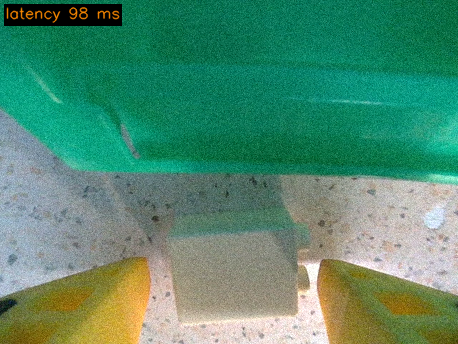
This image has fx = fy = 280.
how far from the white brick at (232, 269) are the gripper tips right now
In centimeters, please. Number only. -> 1.4
